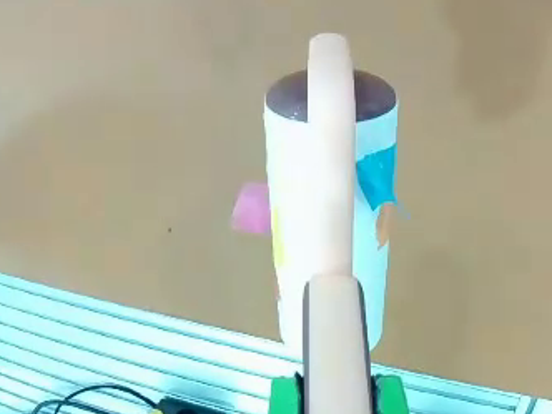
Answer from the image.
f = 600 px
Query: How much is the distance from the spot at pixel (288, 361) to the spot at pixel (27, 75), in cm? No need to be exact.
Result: Looks like 34 cm.
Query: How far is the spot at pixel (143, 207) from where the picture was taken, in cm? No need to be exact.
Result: Maybe 47 cm.
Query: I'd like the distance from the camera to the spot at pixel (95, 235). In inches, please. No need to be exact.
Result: The camera is 19 in from the spot at pixel (95, 235).
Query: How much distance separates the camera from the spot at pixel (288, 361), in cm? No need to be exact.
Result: It's roughly 54 cm from the lens.
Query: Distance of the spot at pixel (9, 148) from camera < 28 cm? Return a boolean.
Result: False
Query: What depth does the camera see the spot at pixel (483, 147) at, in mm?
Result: Around 377 mm.
